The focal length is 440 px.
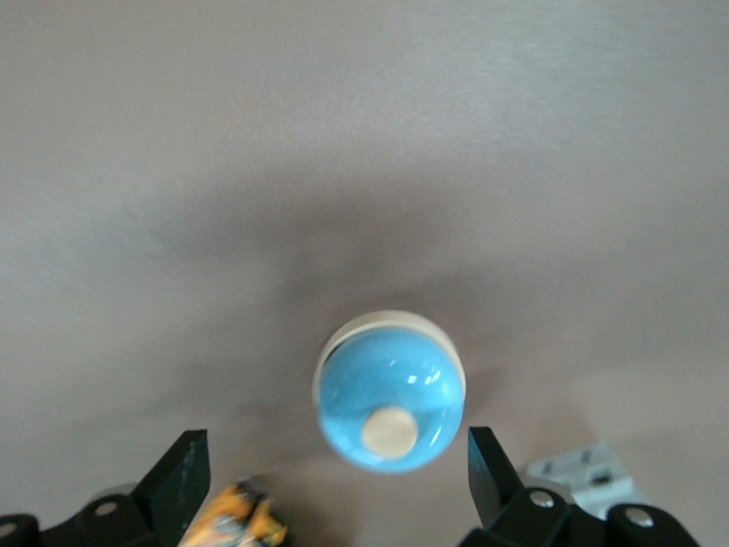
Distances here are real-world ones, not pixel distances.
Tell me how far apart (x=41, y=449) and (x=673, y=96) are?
321 mm

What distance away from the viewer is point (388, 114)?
168mm

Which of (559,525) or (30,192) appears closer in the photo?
(559,525)

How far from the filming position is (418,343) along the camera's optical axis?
168mm

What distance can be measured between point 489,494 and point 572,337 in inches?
3.57

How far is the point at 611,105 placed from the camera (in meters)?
0.16

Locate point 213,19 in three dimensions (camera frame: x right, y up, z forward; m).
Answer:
(-0.057, 0.095, 0.163)

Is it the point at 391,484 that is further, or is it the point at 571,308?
the point at 391,484

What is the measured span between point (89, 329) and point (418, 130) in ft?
0.56

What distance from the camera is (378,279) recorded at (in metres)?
0.19

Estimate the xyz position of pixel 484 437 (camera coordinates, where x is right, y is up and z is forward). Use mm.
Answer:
(37, -51, 139)

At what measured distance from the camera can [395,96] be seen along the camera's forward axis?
6.54 inches

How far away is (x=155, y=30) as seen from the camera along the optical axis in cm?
16.5

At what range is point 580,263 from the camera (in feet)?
0.59

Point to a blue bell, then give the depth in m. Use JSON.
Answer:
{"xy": [391, 393], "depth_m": 0.156}

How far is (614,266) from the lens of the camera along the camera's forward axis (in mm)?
178

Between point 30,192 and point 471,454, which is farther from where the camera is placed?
point 30,192

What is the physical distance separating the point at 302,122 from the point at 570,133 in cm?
10.2
